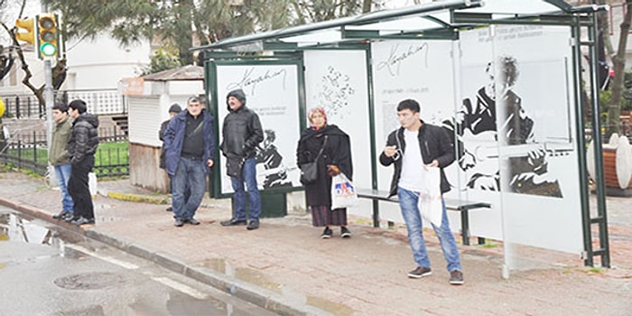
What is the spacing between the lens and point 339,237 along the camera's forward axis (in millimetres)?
9953

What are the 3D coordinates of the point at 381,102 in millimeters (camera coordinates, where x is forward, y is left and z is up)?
(10414, -827, 702)

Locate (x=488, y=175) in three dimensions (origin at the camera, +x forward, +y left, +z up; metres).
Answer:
(8.83, -1.85, -0.19)

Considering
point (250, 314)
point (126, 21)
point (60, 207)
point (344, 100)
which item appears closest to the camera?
point (250, 314)

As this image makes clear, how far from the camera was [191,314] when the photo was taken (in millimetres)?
6973

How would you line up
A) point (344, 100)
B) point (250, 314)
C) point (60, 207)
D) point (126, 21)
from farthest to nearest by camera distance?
point (126, 21), point (60, 207), point (344, 100), point (250, 314)

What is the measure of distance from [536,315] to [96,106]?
97.0ft

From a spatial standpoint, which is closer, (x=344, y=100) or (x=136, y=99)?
(x=344, y=100)

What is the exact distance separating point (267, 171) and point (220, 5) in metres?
6.31

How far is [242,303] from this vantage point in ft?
24.1

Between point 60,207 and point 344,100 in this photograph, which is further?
point 60,207

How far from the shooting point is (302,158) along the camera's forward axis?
9.75 metres

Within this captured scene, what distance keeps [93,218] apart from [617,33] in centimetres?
2789

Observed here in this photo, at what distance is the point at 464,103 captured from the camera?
355 inches

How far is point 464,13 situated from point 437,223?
189 cm

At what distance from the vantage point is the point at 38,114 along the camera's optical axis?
34.6m

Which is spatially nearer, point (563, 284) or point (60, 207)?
point (563, 284)

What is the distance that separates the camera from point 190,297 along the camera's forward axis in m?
7.61

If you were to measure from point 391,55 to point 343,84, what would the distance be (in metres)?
1.03

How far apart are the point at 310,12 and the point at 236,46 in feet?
24.5

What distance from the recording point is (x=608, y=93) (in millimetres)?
26453

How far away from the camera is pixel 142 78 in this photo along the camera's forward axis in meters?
14.3

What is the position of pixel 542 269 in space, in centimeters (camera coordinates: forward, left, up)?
(769, -211, -104)
